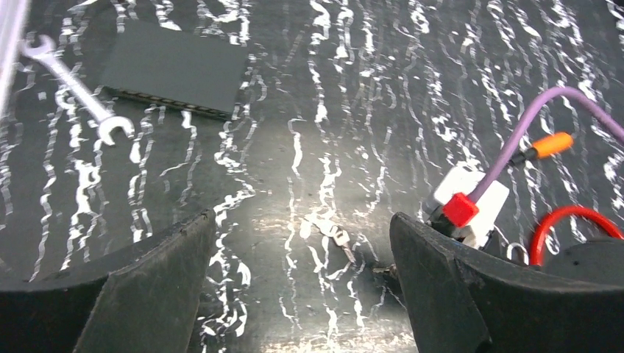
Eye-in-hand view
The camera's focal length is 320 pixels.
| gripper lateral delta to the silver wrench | left by 0.24 metres |
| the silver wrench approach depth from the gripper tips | 0.21 metres |
